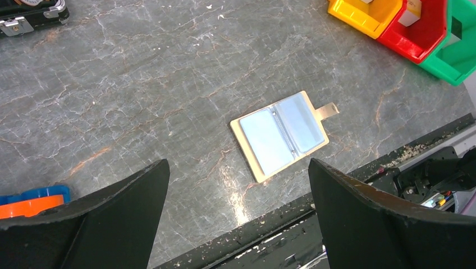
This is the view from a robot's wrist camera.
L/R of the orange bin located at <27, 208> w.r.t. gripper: left
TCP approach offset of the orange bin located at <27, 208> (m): 0.012
